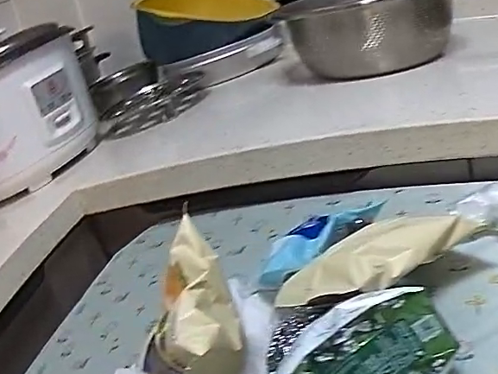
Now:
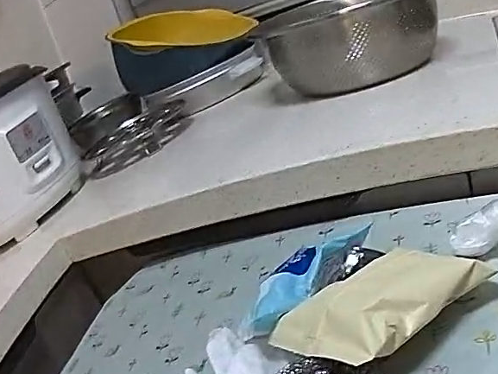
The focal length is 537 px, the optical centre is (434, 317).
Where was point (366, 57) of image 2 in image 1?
[382, 47]
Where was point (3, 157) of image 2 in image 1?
[25, 109]
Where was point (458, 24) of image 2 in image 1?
[471, 24]
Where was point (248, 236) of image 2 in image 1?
[258, 202]
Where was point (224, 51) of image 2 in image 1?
[245, 29]
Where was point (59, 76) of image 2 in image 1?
[83, 38]
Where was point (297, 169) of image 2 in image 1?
[312, 142]
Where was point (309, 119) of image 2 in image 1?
[323, 99]
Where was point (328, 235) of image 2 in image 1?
[336, 206]
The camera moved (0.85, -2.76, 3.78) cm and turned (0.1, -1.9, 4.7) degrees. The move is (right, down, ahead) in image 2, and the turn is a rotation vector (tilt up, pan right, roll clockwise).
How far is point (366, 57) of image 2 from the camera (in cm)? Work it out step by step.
Same point in image 1: (382, 47)
Lens distortion: too large to triangulate
Depth ≈ 59.6 cm
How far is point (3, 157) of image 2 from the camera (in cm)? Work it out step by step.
Same point in image 1: (25, 109)
Lens distortion: too large to triangulate
Depth ≈ 51.9 cm
